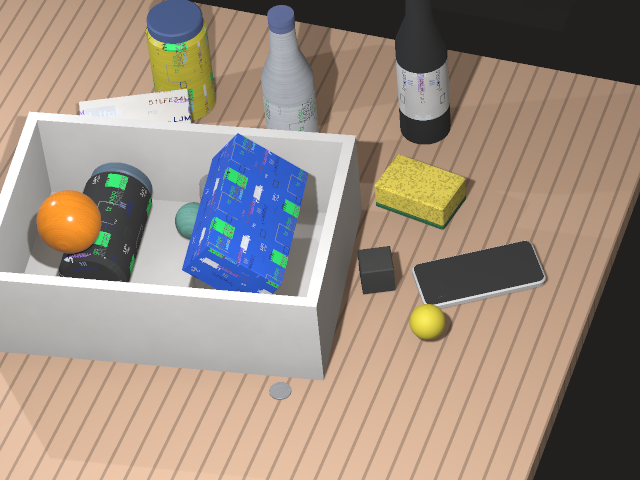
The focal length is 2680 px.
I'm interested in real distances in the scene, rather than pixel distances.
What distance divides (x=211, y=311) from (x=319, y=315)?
0.381 feet

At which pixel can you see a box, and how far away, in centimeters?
(245, 219), 291.3 centimeters

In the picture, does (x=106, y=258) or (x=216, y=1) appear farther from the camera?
(x=216, y=1)

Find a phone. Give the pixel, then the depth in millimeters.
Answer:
[479,274], 3005 millimeters

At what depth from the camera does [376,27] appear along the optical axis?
4413 millimetres

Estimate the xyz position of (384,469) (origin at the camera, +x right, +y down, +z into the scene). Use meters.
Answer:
(0.068, 0.242, 2.834)

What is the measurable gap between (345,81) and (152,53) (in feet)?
0.818

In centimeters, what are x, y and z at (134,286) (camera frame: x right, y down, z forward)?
(-19.9, 5.0, 287.5)

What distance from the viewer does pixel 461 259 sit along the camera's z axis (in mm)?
3022

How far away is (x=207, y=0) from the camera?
4.487 metres

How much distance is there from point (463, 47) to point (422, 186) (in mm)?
1328

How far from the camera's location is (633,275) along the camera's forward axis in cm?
399.8

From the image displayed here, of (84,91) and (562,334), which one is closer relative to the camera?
(562,334)

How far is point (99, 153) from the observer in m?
3.086

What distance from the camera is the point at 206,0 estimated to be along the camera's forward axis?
176.68 inches

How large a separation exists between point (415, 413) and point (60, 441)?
38.4 centimetres

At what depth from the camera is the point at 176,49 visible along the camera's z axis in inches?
123.04

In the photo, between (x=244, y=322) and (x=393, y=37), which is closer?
(x=244, y=322)

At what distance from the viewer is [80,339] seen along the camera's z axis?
9.660ft
